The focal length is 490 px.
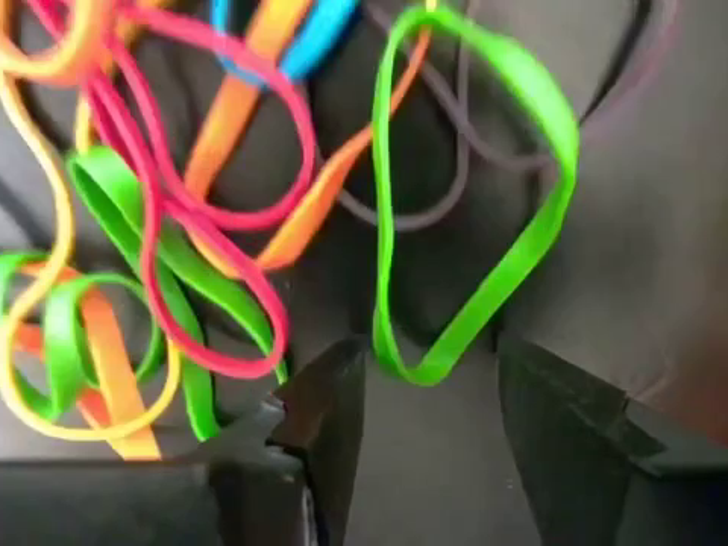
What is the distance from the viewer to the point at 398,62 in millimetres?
88

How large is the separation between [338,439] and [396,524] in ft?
0.216

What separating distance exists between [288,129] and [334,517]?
6.8cm

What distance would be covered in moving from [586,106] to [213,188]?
0.243 feet

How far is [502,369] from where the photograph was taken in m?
0.106

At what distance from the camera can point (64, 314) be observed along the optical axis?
0.333 feet

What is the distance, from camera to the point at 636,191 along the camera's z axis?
94 millimetres

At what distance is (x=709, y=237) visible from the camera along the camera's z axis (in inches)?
3.77

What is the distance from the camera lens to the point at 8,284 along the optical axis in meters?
0.105

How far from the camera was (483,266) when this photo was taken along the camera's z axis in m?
0.102

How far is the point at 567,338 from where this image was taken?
0.106 m

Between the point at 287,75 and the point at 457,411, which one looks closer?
the point at 287,75

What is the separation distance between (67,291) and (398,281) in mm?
67

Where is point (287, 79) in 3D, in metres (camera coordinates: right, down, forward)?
(-0.013, -0.033, 0.086)

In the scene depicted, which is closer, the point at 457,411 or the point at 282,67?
the point at 282,67

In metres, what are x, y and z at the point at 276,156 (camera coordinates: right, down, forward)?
(-0.017, -0.023, 0.097)

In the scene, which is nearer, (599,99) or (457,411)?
(599,99)

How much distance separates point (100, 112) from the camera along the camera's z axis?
0.091 meters

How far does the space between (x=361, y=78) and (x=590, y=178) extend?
48 mm

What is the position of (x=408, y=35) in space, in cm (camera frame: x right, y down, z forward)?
(0.8, -4.1, 8.5)

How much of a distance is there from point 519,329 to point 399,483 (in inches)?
1.97
